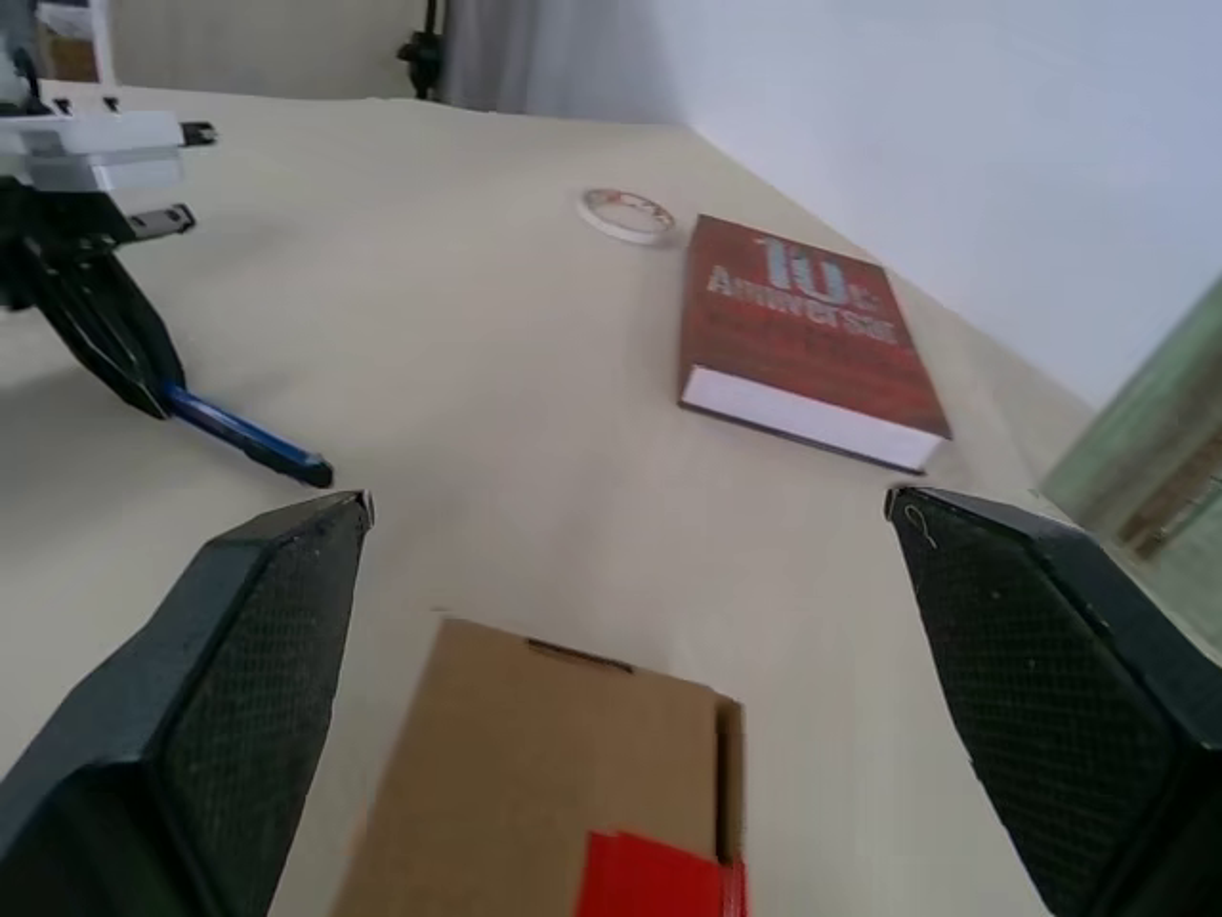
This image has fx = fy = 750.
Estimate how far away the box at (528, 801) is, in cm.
20.6
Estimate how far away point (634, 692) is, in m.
0.236
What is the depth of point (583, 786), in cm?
20.8
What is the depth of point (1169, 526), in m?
0.449
